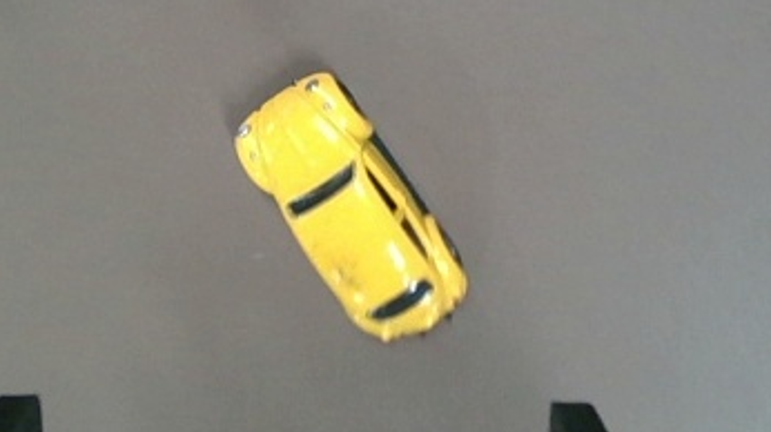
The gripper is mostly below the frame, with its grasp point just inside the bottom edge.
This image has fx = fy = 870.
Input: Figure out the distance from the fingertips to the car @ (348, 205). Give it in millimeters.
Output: 140
